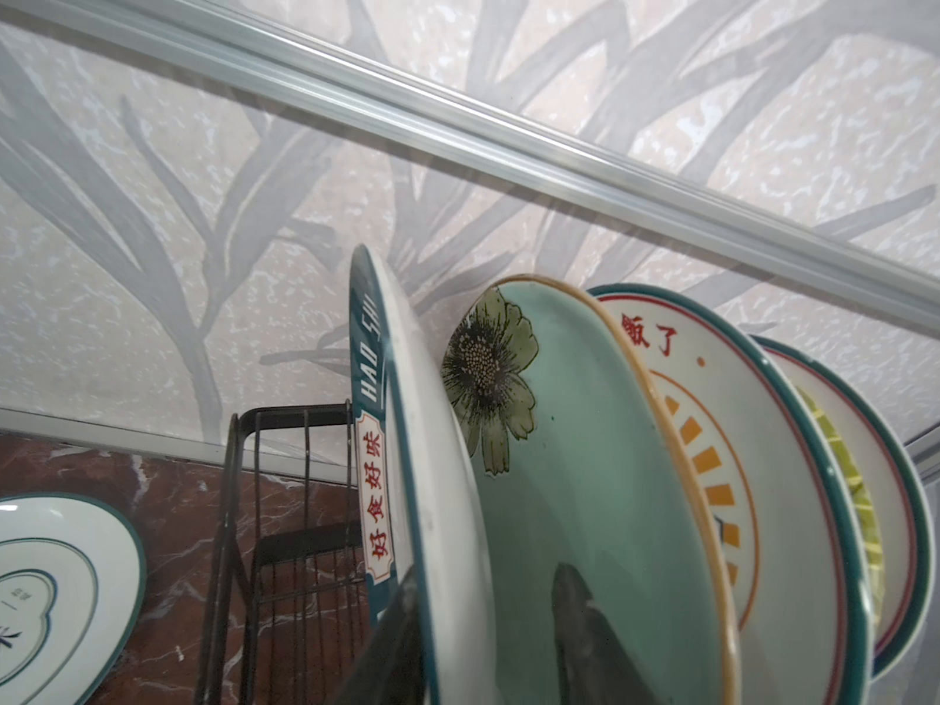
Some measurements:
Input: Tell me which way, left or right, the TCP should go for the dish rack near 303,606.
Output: Looks like left.
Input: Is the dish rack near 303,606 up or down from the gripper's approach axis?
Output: It's down.
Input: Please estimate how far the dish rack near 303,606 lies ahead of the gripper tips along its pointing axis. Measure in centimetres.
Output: 17.1 cm along the approach axis.
